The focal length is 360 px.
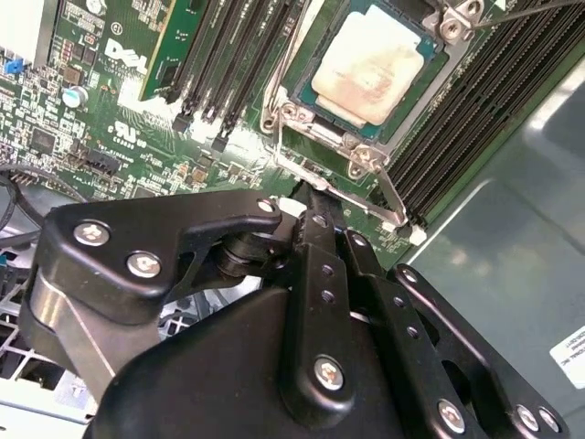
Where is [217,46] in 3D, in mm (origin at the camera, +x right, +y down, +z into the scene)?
(-34, -80, 167)

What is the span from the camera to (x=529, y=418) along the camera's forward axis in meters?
0.08

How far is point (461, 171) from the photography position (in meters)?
0.20

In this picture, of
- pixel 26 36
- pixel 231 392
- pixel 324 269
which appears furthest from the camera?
pixel 26 36

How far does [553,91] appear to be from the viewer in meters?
0.18

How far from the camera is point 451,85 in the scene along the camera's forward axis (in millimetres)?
182

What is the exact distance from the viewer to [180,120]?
170mm

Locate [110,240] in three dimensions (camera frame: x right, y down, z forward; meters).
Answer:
(-0.035, 0.004, 0.070)

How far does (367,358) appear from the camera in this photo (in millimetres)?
80

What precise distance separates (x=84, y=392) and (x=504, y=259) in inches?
8.97

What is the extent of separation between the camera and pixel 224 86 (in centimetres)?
17.7

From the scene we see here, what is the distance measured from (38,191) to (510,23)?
27.3 centimetres

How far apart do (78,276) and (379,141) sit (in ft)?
0.53

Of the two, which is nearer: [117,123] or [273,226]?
[273,226]

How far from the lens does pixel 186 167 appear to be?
203 millimetres

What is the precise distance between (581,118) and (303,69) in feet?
0.44

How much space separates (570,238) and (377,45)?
11.7 centimetres

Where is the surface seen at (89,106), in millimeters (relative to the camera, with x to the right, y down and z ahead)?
(-103, -57, 184)

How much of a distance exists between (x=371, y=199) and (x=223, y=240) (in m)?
0.13

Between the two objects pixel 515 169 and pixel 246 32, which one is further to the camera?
pixel 515 169

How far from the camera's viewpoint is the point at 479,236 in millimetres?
193

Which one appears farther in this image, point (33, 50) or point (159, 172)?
point (159, 172)

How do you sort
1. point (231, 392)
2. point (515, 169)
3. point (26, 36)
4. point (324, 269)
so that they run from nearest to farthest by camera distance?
point (231, 392)
point (324, 269)
point (26, 36)
point (515, 169)
